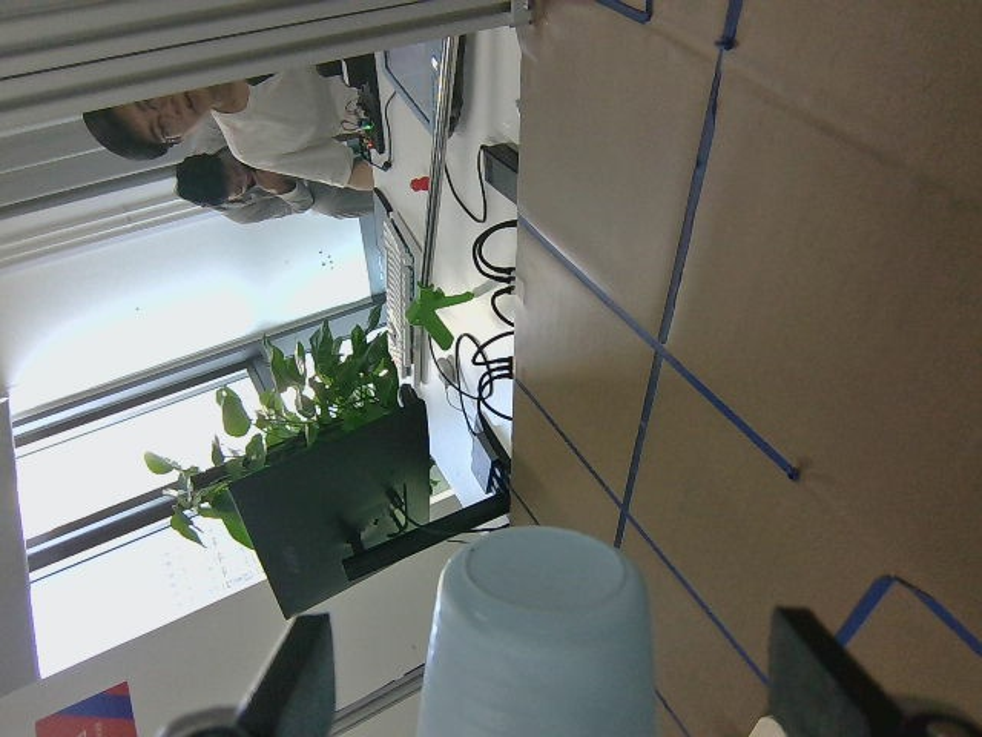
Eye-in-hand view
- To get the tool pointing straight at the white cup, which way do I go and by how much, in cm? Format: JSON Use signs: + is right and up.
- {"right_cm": 0.0, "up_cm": -0.9}
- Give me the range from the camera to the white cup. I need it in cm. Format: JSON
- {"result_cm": 17.4}
